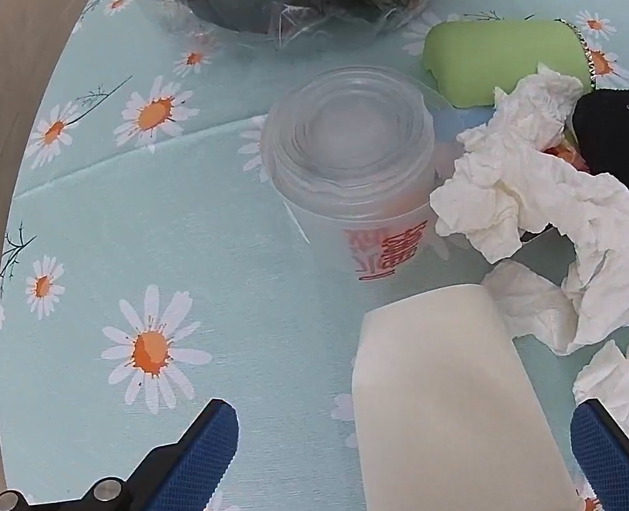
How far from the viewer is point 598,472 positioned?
0.073 metres

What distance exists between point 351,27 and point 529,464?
0.804 feet

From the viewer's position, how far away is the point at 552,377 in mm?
162

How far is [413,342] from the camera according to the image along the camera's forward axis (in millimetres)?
130

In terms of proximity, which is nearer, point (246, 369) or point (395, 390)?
point (395, 390)

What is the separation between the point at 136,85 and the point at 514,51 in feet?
0.834

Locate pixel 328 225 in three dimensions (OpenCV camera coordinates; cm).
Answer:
(0.5, -1.0, 14.5)

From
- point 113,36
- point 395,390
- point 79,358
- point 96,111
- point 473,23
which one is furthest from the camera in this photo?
point 113,36

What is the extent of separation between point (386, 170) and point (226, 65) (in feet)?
0.600

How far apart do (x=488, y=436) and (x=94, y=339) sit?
206 mm

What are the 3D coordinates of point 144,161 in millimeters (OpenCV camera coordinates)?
(-110, -60, 243)

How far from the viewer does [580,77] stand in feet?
0.552

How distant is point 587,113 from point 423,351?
140 millimetres

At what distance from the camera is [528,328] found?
0.166m

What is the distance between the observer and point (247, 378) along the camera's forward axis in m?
0.188

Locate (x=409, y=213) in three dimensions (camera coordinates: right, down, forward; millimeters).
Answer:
(32, -15, 137)

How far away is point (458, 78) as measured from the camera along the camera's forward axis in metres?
0.183

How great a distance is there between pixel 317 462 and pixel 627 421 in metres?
0.136

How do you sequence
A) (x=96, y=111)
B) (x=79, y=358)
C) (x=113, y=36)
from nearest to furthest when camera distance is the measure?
(x=79, y=358)
(x=96, y=111)
(x=113, y=36)

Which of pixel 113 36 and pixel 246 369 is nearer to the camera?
pixel 246 369

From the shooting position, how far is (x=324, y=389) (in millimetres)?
181

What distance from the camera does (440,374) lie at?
0.123 meters

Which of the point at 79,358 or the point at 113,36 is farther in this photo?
the point at 113,36
